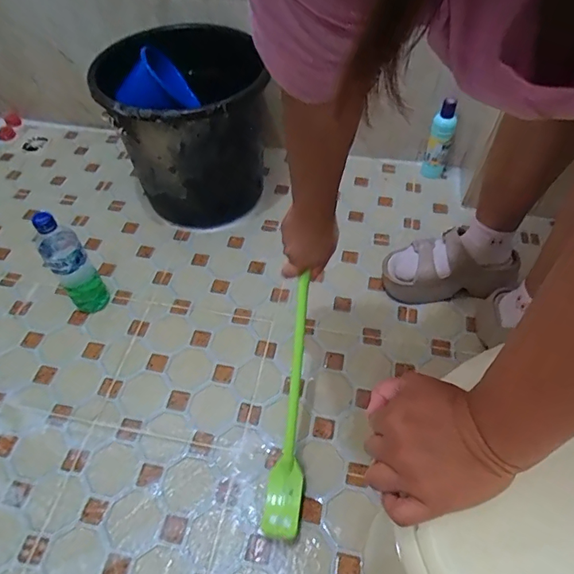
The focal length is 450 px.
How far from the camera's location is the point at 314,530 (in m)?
0.632

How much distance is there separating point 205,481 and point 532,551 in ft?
1.604

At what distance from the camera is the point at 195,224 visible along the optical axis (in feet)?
3.201

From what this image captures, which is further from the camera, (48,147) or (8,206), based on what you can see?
(48,147)

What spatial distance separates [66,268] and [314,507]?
55.0 centimetres

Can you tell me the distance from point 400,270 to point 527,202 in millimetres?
237

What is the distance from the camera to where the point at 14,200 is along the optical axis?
41.80 inches

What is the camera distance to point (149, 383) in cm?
77.4

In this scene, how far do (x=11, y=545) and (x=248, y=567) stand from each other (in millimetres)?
334

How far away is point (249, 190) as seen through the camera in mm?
1015

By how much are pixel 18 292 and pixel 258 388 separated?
0.528 m

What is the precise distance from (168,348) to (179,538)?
313 mm

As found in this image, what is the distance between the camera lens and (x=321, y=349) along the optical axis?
31.74 inches

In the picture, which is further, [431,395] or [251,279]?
[251,279]

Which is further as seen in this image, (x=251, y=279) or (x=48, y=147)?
(x=48, y=147)

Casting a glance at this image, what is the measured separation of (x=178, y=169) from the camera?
831mm

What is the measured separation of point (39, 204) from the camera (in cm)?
104.0

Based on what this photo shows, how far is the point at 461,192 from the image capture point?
1.048 metres

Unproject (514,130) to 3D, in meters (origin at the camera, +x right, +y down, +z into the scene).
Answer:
(0.362, -0.250, 0.714)

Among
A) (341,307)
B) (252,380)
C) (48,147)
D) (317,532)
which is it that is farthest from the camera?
(48,147)

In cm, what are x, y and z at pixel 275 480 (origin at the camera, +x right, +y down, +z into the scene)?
(-1.6, 27.2, 63.0)

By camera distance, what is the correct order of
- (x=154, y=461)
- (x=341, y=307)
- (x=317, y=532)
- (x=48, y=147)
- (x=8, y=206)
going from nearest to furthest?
(x=317, y=532) → (x=154, y=461) → (x=341, y=307) → (x=8, y=206) → (x=48, y=147)

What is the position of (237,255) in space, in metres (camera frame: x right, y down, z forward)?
(-0.104, -0.067, 0.948)
